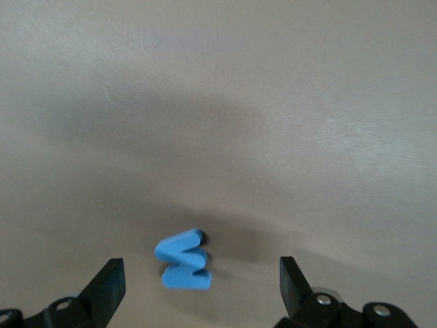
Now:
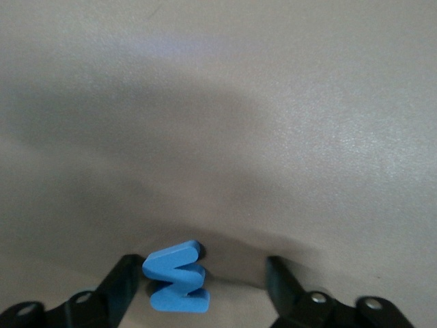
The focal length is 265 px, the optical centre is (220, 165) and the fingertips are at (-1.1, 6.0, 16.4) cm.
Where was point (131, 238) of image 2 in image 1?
[143, 226]
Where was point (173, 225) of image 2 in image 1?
[179, 216]
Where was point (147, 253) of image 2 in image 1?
[158, 240]
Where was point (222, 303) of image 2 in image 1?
[223, 280]
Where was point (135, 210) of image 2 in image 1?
[147, 203]
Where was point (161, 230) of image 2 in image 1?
[170, 219]
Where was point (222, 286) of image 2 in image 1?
[222, 267]
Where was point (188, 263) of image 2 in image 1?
[192, 248]
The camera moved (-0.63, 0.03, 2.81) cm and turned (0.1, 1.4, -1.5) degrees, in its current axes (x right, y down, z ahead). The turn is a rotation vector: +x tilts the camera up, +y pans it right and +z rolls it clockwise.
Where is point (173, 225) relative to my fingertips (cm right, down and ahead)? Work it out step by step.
Same point in image 1: (179, 216)
Lens distortion: small
With the camera's turn undone = (179, 216) rotated by (-0.1, -1.4, 1.5) degrees = (171, 216)
Shift in y = 216 - 225 = -9 px, too small to triangulate
Depth by eye: about 14.4 cm
Right of the camera = (x - centre x) * depth / focal length = (173 - 220) * 14.4 / 265 = -2.6 cm
Down from the camera = (y - centre y) * depth / focal length = (225 - 165) * 14.4 / 265 = 3.3 cm
Offset = (right, down, depth) - fingertips = (-2.6, 3.3, 14.4) - (-1.1, 6.0, 16.4) = (-1.5, -2.7, -2.0) cm
Is that point where the fingertips would close? no
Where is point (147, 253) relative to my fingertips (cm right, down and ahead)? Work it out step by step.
Same point in image 1: (158, 240)
Lens distortion: small
With the camera's turn undone = (158, 240) rotated by (-0.1, -1.4, 1.5) degrees = (149, 239)
Shift in y = 239 - 253 = -14 px
Pixels from centre = 239 - 165 = 74 px
Depth = (focal length * move down - pixels from centre * move ahead) / shift = (265 * 0.03 - 74 * 2.81) / (-14) = (7.95 - 207.94) / (-14) = -199.99 / (-14) = 14.3 cm
Right of the camera = (x - centre x) * depth / focal length = (147 - 220) * 14.3 / 265 = -3.9 cm
Down from the camera = (y - centre y) * depth / focal length = (253 - 165) * 14.3 / 265 = 4.7 cm
Offset = (right, down, depth) - fingertips = (-3.9, 4.7, 14.3) - (-1.1, 6.0, 16.4) = (-2.8, -1.3, -2.1) cm
Is that point where the fingertips would close? maybe
